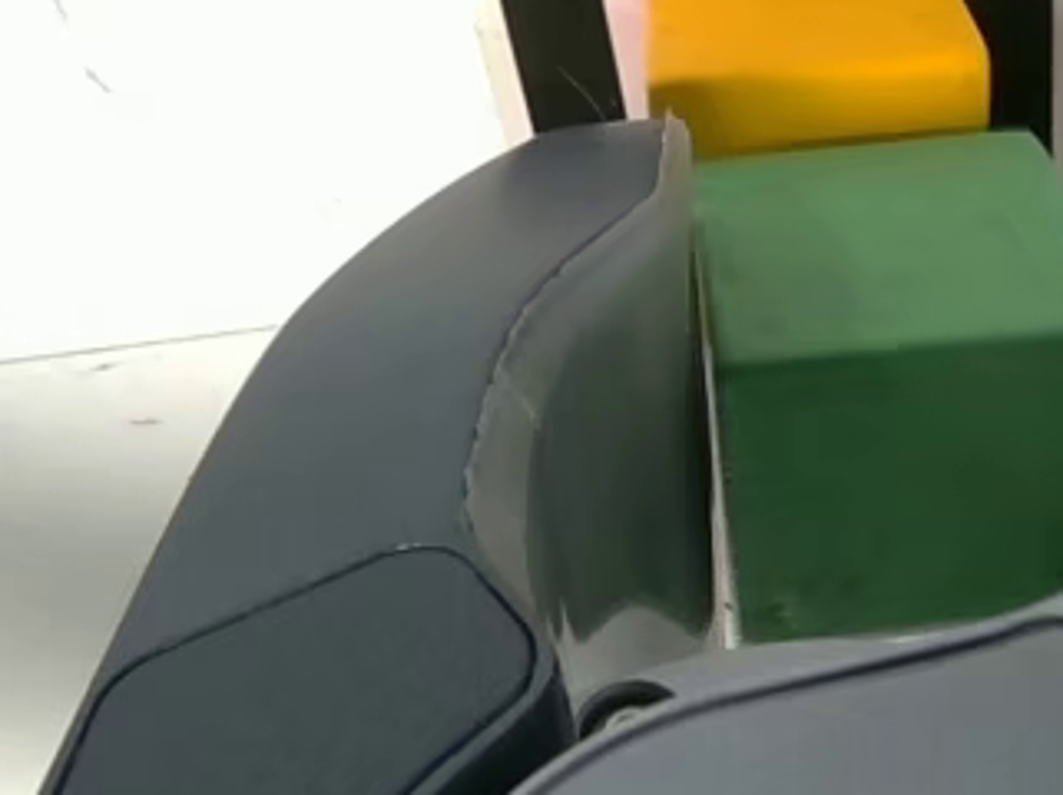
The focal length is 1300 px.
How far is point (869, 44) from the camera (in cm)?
15.4
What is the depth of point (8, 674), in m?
0.333
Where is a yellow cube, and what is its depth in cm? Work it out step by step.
Position in the image: (822, 44)
Edge pixels: (649, 60), (976, 32)
Size in the image = √((976 − 649)² + (60 − 32)²) = 328 px
Physical size ≈ 3.9 cm
Depth = focal length × physical size / size in the image = 1300 × 3.9 / 328 = 15.5 cm
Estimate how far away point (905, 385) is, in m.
0.114
